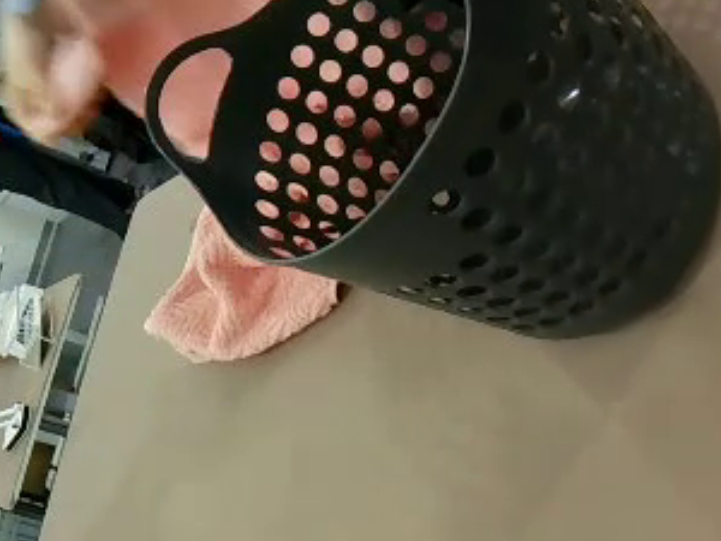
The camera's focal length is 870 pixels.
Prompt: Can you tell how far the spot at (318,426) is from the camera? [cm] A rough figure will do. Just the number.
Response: 69

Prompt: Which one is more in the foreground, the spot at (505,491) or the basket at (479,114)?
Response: basket at (479,114)

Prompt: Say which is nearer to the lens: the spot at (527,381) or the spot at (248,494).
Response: spot at (527,381)

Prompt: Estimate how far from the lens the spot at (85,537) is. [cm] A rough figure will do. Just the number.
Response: 99

